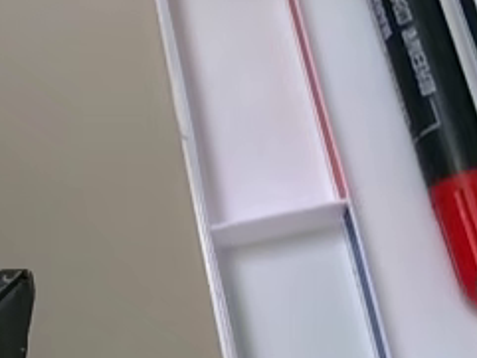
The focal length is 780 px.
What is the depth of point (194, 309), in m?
0.203
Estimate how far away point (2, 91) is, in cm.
23.5
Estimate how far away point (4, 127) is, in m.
0.231
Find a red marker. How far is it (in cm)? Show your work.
Position in the image: (468, 194)
Opposite edges: (403, 105), (465, 84)
Apparent size = sqrt((465 - 403)^2 + (105 - 84)^2) = 65 px
Physical size: about 1.6 cm
Distance = focal length * physical size / apparent size = 780 * 1.6 / 65 = 19.2 cm
